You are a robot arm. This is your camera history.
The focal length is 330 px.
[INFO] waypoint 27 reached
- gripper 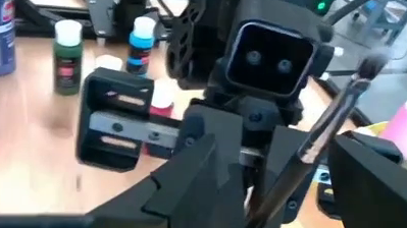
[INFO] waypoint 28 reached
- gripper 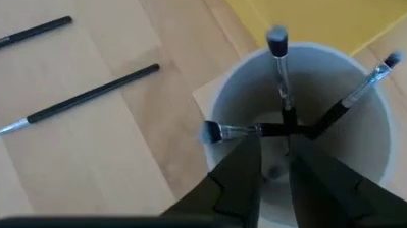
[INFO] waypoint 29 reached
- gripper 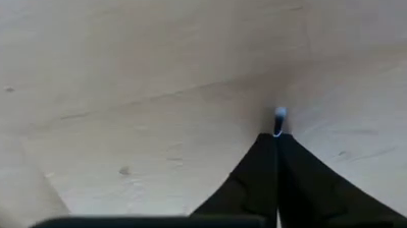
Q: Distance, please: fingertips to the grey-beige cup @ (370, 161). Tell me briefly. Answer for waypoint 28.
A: The gap is 0.059 m.
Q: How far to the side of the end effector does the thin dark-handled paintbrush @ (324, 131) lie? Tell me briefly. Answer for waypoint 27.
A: That's 0.010 m to the right.
